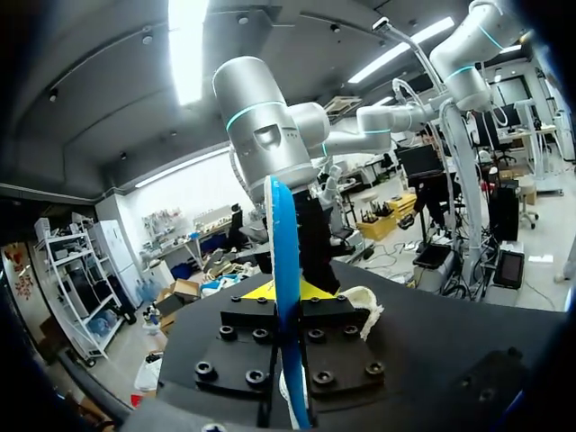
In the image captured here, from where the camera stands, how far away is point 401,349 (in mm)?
220

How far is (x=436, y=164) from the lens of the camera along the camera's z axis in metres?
1.14

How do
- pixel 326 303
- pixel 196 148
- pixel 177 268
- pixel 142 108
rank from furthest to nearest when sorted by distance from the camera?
pixel 196 148 → pixel 177 268 → pixel 142 108 → pixel 326 303

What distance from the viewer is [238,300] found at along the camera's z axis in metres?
0.08

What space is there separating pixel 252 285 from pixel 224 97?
67.6 centimetres

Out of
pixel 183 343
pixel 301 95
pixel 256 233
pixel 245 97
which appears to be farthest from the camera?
pixel 301 95

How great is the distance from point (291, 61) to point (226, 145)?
2.54m

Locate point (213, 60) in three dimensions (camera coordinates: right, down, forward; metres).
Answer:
(-1.185, -2.346, 2.098)

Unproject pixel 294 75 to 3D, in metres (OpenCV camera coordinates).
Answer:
(0.110, -3.012, 3.439)

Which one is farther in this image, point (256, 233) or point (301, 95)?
point (301, 95)

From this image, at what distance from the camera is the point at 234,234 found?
366.6 centimetres

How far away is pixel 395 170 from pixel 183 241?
282.04 inches

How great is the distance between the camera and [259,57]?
2.06 metres

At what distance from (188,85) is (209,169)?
3.22 metres

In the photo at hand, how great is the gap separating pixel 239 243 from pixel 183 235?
1787 millimetres

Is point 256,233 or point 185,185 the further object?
point 185,185

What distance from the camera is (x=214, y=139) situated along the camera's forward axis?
167.16 inches

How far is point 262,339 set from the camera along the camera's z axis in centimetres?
6.3

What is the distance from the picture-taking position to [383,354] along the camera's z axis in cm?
23.1

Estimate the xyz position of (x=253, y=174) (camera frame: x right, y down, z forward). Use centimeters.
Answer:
(-4.6, -4.6, 23.3)

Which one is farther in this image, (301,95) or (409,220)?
(301,95)

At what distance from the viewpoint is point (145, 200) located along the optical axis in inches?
152.64

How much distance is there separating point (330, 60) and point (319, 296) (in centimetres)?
456.7
